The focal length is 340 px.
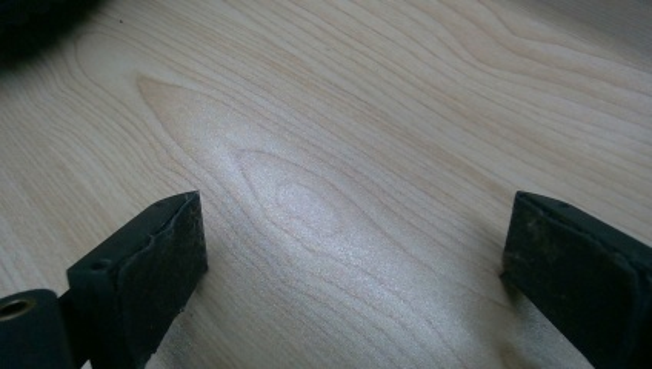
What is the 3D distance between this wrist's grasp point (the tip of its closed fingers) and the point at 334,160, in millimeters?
16

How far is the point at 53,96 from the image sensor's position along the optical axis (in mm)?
129

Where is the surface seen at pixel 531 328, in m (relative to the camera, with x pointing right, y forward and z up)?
(0.055, 0.089, -0.039)

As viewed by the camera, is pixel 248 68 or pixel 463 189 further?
pixel 248 68

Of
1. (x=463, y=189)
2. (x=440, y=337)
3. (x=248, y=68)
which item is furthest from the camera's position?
(x=248, y=68)

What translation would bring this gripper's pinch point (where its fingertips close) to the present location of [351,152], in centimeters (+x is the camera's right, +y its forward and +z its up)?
(0.0, 0.3, 1.7)

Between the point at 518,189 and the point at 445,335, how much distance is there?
5.3 centimetres

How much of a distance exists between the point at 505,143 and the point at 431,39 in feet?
0.187

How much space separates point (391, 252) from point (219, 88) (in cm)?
9.0

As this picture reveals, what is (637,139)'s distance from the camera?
0.117m

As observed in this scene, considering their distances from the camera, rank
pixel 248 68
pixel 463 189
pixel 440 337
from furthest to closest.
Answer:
1. pixel 248 68
2. pixel 463 189
3. pixel 440 337

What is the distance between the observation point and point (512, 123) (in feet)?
0.395

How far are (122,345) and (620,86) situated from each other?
0.177 m

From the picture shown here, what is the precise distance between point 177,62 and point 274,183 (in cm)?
7.2

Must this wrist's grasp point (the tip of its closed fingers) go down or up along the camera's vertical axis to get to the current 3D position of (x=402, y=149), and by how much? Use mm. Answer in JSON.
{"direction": "up", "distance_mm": 18}

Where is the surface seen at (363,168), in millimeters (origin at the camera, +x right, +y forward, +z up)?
(13, 112, 5)

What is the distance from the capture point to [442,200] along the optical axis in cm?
10.6

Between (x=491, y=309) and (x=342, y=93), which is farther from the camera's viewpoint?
(x=342, y=93)

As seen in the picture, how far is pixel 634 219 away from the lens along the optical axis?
0.103m

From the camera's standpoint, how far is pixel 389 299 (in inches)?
3.65

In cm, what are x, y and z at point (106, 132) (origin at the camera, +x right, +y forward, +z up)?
(-7.9, 12.1, 1.9)

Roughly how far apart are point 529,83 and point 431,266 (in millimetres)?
86

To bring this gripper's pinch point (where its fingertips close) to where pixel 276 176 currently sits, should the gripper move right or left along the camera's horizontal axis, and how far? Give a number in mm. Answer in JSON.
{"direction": "left", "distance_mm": 25}

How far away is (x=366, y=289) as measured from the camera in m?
0.094

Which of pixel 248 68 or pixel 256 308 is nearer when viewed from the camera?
pixel 256 308

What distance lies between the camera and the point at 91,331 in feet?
0.171

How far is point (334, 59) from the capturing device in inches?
5.38
